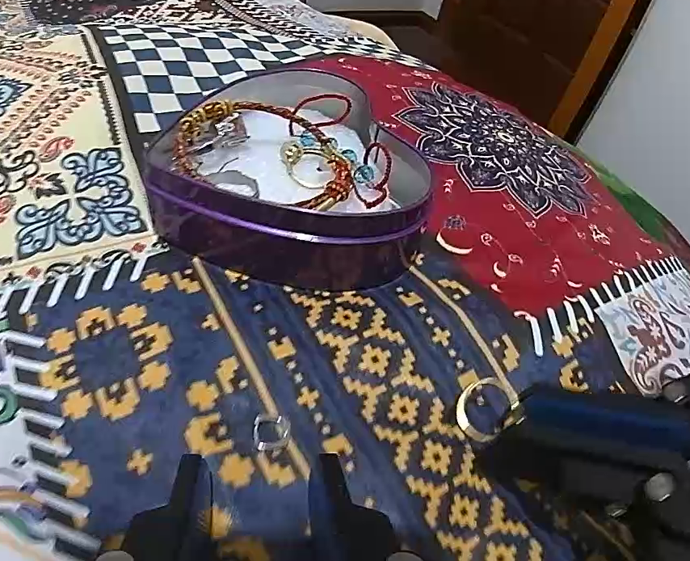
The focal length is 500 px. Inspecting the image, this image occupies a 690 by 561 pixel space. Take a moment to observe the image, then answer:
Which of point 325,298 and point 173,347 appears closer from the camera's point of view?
point 173,347

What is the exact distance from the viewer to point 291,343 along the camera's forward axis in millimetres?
152

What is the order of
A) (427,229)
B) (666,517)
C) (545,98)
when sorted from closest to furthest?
(666,517)
(427,229)
(545,98)

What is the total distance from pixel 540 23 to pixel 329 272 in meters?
1.870

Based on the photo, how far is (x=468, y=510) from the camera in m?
0.124

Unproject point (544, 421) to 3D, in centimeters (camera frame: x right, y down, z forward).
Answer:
(5.6, 3.6, 12.5)

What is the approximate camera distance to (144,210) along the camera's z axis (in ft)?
0.603

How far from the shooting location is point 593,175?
0.923ft

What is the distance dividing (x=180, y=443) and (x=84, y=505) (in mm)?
31

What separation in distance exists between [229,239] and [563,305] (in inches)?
4.92

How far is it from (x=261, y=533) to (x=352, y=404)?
0.047 m

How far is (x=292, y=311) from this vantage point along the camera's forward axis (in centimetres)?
16.2

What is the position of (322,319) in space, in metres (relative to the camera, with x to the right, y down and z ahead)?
(-0.007, 0.013, 0.161)

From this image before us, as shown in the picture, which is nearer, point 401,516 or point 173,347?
point 401,516

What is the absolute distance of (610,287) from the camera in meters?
0.191

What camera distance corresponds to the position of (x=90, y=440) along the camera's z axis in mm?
117

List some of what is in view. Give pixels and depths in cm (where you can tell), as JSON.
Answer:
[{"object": "small silver ring", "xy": [274, 432]}, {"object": "purple heart-shaped tin", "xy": [293, 228], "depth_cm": 15.2}]

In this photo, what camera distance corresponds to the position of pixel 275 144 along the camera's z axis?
0.631 feet
